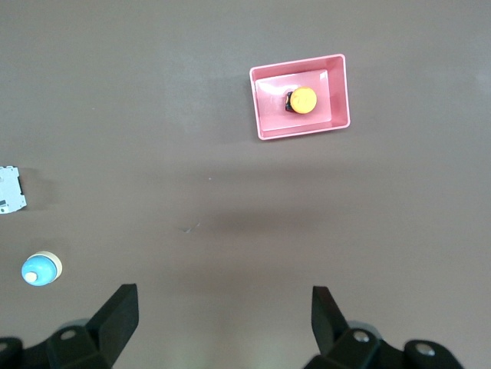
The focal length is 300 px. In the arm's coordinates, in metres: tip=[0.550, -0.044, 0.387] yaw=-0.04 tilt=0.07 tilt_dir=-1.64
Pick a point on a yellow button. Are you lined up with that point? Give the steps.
Yellow button: at (302, 99)
Spot straight below the gripper: (239, 178)
Gap right in the picture: about 0.097 m
Gap up in the picture: about 0.132 m
Picture right, in the arm's axes = (cos(yaw), sin(yaw)) = (cos(-0.04), sin(-0.04)) = (0.999, -0.040)
Picture up, in the arm's axes = (-sin(yaw), cos(yaw)) = (0.040, 0.999)
Move = gap right * picture right + gap up * picture up = 0.097 * (0.999, -0.040) + 0.132 * (0.040, 0.999) = (0.102, 0.128) m
New position = tip + move = (0.550, -0.044) + (0.102, 0.128) = (0.652, 0.084) m
Distance to move = sqrt(0.102^2 + 0.128^2) = 0.164 m
Lined up (within 0.02 m)? 0.164 >= 0.02, so no
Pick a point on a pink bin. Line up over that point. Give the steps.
Pink bin: at (323, 73)
Spot straight below the gripper: (239, 178)
Gap right in the picture: about 0.146 m
Gap up in the picture: about 0.182 m
Picture right, in the arm's axes = (cos(yaw), sin(yaw)) = (cos(-0.04), sin(-0.04)) = (0.999, -0.040)
Picture up, in the arm's axes = (-sin(yaw), cos(yaw)) = (0.040, 0.999)
Move = gap right * picture right + gap up * picture up = 0.146 * (0.999, -0.040) + 0.182 * (0.040, 0.999) = (0.153, 0.176) m
New position = tip + move = (0.550, -0.044) + (0.153, 0.176) = (0.703, 0.132) m
Distance to move = sqrt(0.153^2 + 0.176^2) = 0.233 m
Lined up before the move (within 0.02 m)? 0.233 >= 0.02, so no
